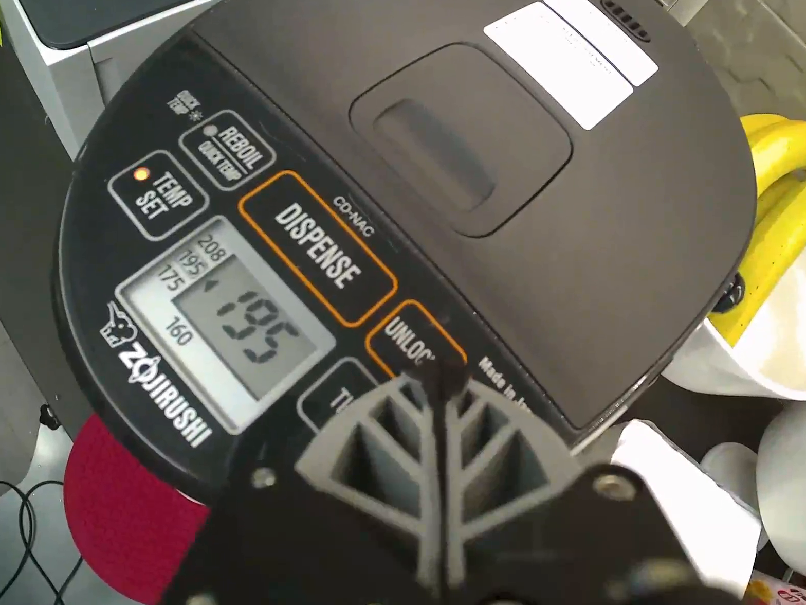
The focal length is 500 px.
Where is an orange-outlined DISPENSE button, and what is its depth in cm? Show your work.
Location: (302, 229)
Edges: (261, 184), (377, 309)
Apparent span = sqrt((377 - 261)**2 + (309 - 184)**2) = 171 px
Physical span ~ 4.4 cm
Depth = focal length * physical span / apparent span = 500 * 4.4 / 171 = 12.9 cm
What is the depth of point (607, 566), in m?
0.058
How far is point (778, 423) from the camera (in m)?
0.423
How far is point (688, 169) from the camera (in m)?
0.186
